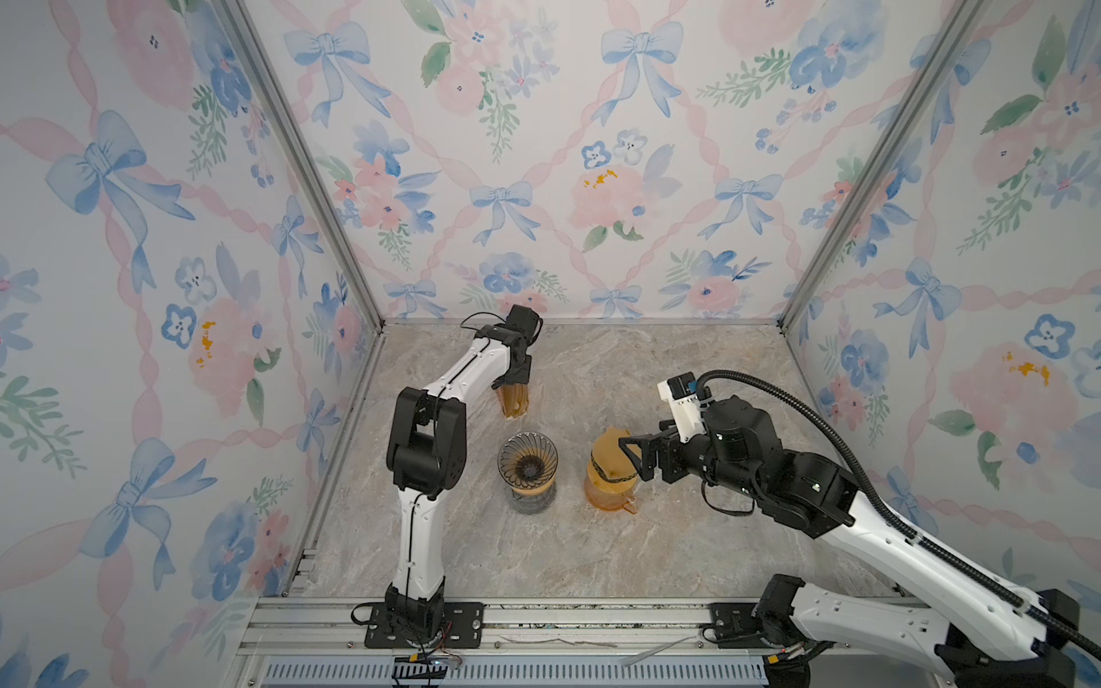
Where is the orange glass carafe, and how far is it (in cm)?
(613, 501), 90.0 cm
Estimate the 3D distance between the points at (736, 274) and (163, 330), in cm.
119.8
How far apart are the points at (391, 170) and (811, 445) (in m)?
1.140
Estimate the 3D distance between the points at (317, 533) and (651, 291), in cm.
99.9
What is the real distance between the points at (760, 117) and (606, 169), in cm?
32.0
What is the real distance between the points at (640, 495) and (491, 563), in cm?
33.4
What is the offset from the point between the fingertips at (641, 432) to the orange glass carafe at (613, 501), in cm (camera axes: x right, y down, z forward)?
-1.9, 17.6, 20.5
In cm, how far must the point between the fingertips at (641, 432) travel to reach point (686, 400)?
13.2
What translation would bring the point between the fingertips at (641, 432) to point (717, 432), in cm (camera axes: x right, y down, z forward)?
5.0, -3.1, -19.6
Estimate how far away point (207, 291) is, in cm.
65.3
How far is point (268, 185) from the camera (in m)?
0.816
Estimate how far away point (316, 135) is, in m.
0.885
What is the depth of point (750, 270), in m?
1.160
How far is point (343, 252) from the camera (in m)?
1.061
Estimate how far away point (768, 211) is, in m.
1.026
